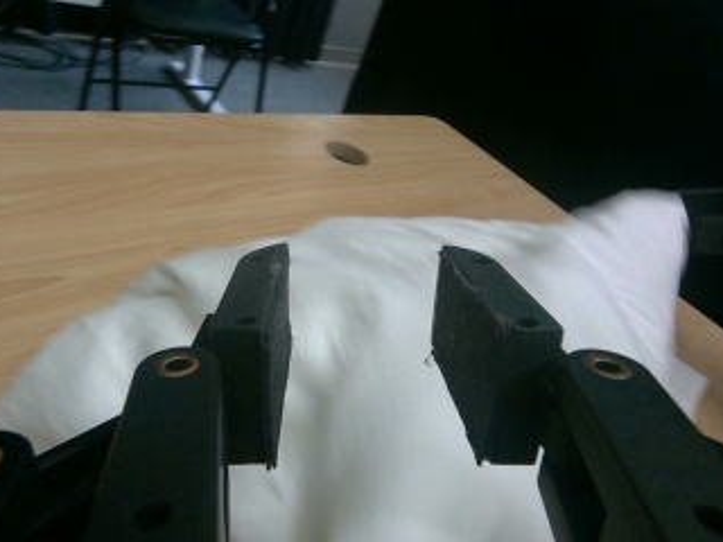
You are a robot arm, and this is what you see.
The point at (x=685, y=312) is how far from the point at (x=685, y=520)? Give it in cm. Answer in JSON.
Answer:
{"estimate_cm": 53.9}
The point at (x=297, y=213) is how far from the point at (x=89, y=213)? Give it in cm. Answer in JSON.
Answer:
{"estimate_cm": 15.7}
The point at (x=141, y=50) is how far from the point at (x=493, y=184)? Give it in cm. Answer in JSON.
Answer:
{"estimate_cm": 193.1}
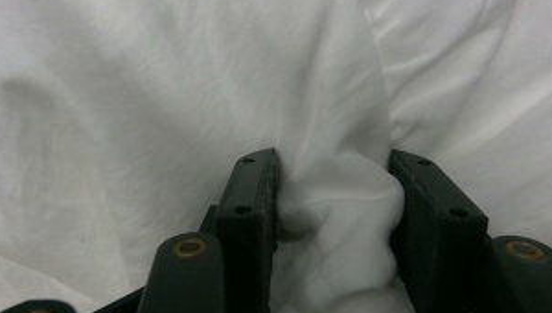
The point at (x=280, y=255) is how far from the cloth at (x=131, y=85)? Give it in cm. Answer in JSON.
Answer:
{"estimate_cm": 7.8}
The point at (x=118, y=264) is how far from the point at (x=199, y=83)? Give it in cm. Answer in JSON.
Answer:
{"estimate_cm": 6.6}
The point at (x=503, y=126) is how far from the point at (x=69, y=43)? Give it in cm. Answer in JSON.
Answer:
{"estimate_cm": 14.7}
